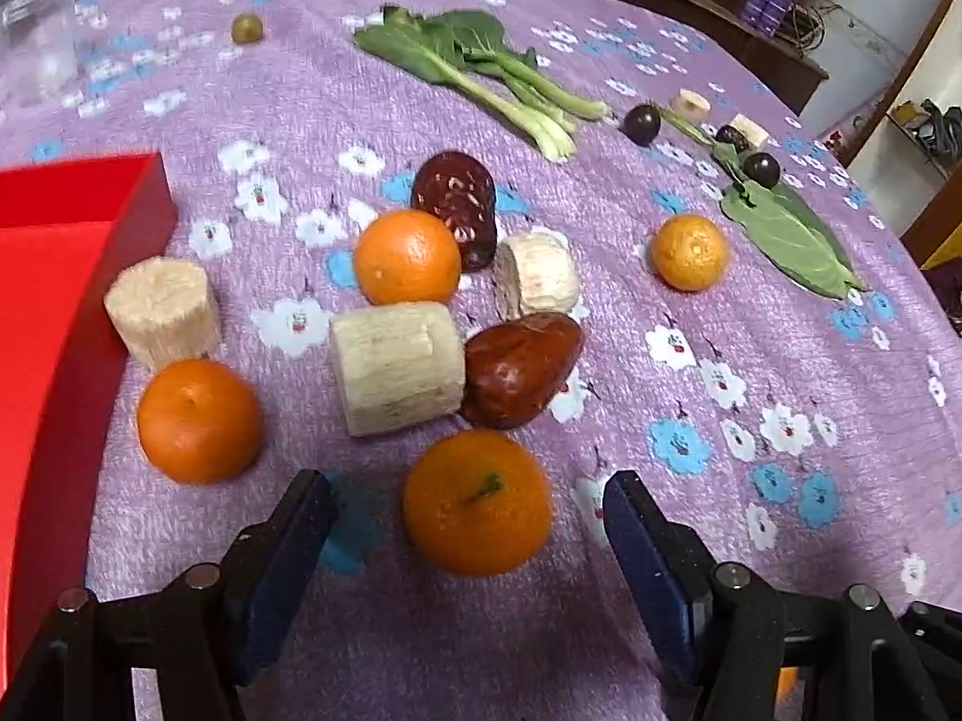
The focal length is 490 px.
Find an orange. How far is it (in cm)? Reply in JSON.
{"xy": [476, 492], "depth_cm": 10.2}
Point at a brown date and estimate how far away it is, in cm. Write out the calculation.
Pixel: (519, 364)
Opposite edges: (518, 426), (525, 315)
Apparent size = sqrt((525 - 518)^2 + (426 - 315)^2) = 111 px
Real size ≈ 3.1 cm
Depth = focal length * real size / apparent size = 490 * 3.1 / 111 = 13.7 cm
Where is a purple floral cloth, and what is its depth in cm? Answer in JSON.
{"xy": [826, 442], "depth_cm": 17.0}
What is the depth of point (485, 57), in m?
0.27
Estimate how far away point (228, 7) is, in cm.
29.4
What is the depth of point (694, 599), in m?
0.07
